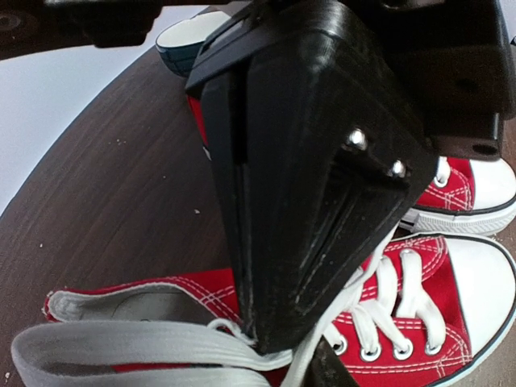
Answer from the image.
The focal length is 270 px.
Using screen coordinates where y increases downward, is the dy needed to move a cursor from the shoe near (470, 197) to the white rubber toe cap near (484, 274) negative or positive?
Positive
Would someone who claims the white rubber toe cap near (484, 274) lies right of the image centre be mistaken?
No
